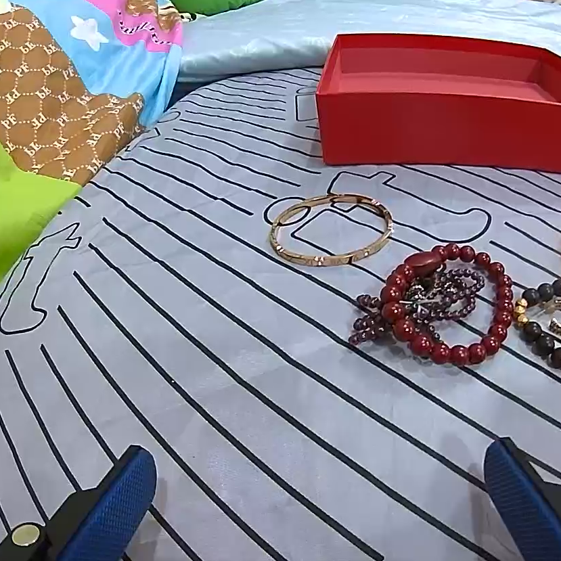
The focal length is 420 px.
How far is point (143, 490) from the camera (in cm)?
10.7
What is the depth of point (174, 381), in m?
0.15
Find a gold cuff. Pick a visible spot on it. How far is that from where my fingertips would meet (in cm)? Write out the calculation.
Where the fingertips would meet: pixel (315, 433), depth ≈ 13.1 cm
Gold cuff: pixel (363, 201), depth ≈ 22.0 cm
Forward = object depth - fingertip depth = 22.0 - 13.1 = 8.9 cm
Right of the fingertips ≈ 2.6 cm
Down from the fingertips ≈ -10.2 cm
Distance = sqrt(forward^2 + right^2 + down^2) = sqrt(8.9^2 + 2.6^2 + (-10.2)^2) = 13.8 cm
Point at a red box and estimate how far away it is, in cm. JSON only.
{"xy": [392, 97], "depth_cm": 21.1}
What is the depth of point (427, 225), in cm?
20.4
